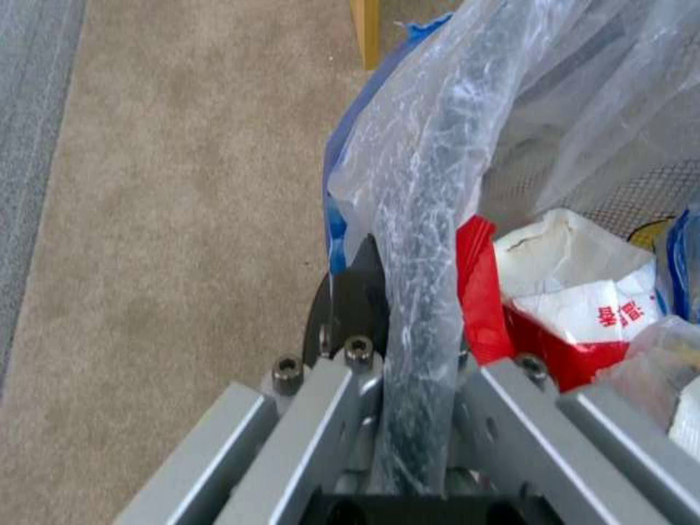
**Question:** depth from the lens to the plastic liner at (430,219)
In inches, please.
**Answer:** 3.5 inches

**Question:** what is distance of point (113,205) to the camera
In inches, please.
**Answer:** 21.4 inches

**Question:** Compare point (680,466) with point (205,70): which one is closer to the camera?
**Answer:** point (680,466)

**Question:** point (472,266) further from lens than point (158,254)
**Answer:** no

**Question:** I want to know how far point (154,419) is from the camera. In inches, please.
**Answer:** 16.6 inches

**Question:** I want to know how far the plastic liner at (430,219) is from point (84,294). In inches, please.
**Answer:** 22.1 inches

